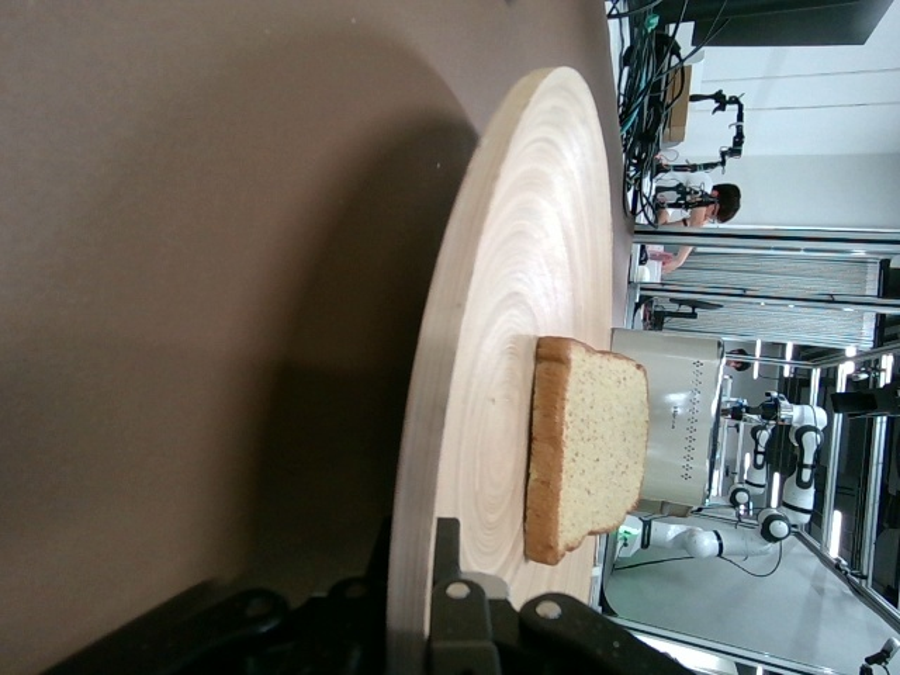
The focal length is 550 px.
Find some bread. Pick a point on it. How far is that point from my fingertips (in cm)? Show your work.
Where the fingertips would meet: at (420, 549), depth ≈ 16.4 cm
Bread: at (588, 397), depth ≈ 28.9 cm
Ahead = object depth − fingertip depth = 28.9 − 16.4 = 12.5 cm
Right of the fingertips ≈ 8.1 cm
Down from the fingertips ≈ -3.4 cm
Distance = √(ahead² + right² + down²) = √(12.5² + 8.1² + (-3.4)²) = 15.3 cm
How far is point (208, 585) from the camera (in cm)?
12.5
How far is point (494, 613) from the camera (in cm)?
11.7
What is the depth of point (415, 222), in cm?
20.7
